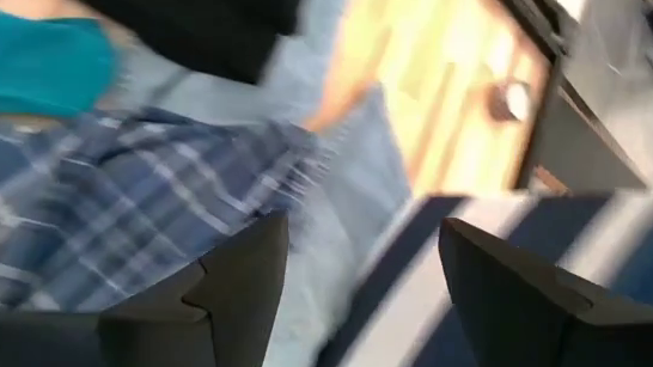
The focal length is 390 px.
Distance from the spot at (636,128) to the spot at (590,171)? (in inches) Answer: About 29.3 in.
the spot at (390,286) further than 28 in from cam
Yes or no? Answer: No.
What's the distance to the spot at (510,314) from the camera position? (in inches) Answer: About 3.0 in.
